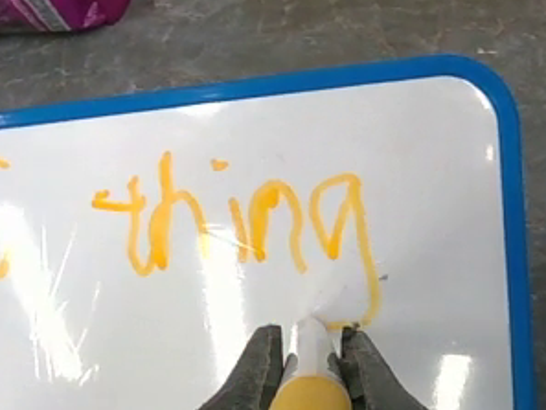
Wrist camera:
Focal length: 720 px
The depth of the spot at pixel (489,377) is 20 cm.
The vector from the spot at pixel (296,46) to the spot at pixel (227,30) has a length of 5 cm.
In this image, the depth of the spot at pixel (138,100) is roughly 23 cm.
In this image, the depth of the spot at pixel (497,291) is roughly 20 cm.
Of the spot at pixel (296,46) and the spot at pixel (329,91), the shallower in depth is the spot at pixel (329,91).
